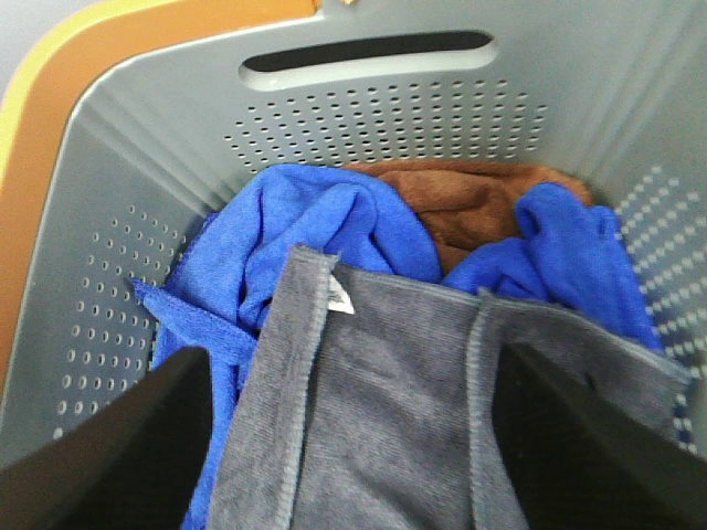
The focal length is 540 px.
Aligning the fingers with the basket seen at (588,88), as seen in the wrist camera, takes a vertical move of 4.9 cm up.
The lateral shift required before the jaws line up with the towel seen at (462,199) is 6.8 cm to the right.
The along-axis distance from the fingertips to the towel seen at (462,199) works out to 20.3 cm.
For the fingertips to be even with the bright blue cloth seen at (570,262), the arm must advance 13.8 cm.
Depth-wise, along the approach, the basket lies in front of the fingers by 15.3 cm.
